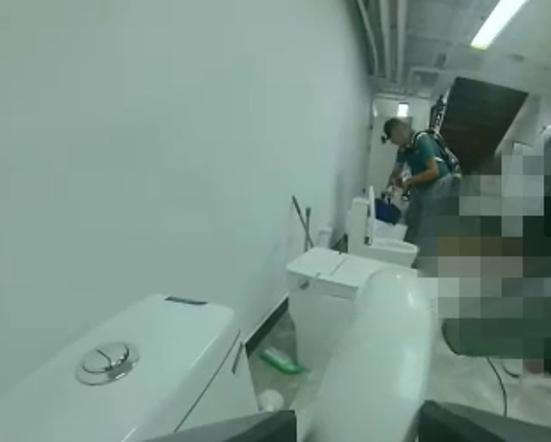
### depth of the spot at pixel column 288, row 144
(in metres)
1.51 meters.

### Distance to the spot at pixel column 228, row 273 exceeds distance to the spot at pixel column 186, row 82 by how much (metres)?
0.30 meters.

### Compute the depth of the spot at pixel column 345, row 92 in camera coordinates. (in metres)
2.60 meters.

